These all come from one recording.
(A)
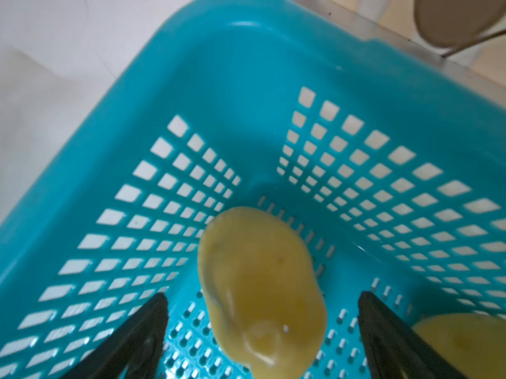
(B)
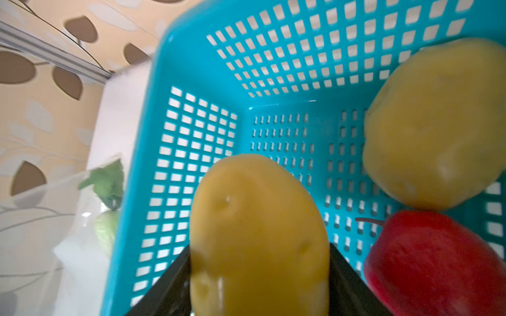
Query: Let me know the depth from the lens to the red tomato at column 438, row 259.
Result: 8.3 centimeters.
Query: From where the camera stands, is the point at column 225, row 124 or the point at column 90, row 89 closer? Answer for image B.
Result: The point at column 225, row 124, by the look of it.
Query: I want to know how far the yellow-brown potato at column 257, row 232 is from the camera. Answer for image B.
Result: It's roughly 6.7 centimeters from the lens.
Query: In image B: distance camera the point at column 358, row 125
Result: That's 15.9 centimeters.
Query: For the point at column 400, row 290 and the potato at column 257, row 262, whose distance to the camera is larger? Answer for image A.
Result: The point at column 400, row 290 lies farther out.
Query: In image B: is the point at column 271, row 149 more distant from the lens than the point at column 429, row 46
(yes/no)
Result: yes
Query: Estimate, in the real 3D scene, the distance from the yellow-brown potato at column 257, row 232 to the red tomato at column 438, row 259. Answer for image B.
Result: I get 8.8 centimeters.
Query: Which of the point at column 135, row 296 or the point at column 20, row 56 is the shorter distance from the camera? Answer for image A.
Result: The point at column 135, row 296, I think.
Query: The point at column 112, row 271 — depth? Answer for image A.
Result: 10.2 centimeters, roughly.
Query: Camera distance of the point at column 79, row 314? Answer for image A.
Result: Around 10.0 centimeters.
